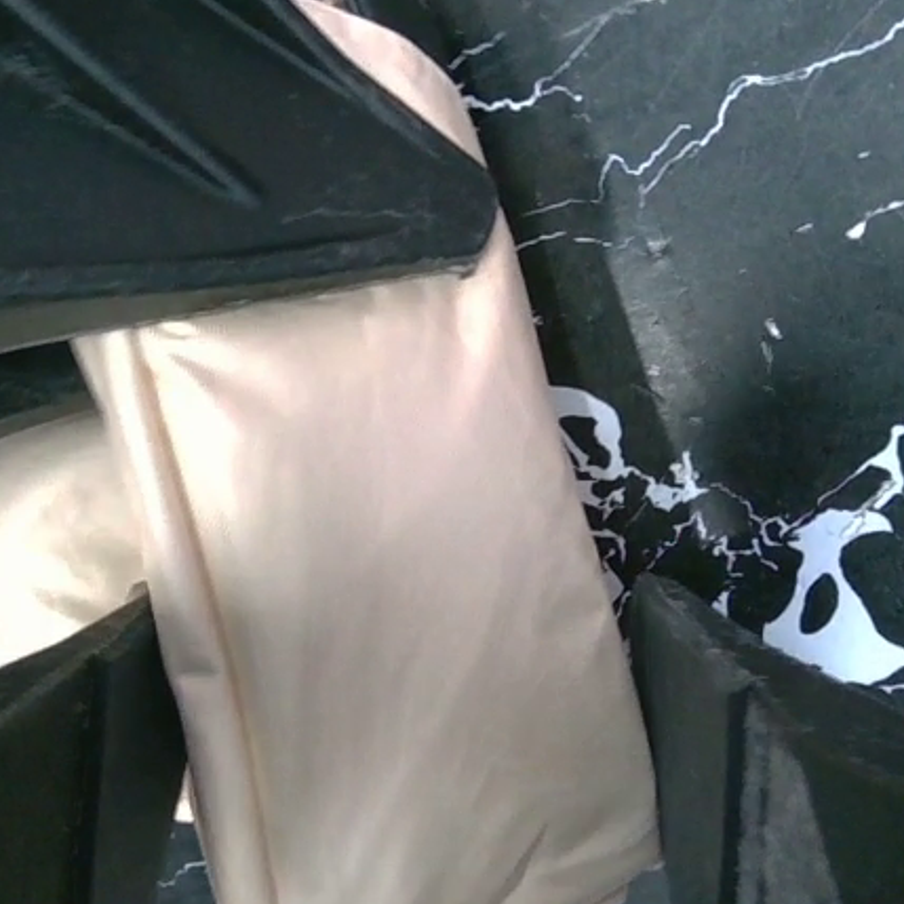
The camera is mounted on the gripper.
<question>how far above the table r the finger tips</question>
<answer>2.2 centimeters.</answer>
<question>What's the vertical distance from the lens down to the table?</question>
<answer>14.5 centimeters.</answer>
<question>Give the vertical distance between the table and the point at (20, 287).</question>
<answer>8.4 centimeters.</answer>
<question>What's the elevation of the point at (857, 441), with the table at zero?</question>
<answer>0.0 centimeters.</answer>
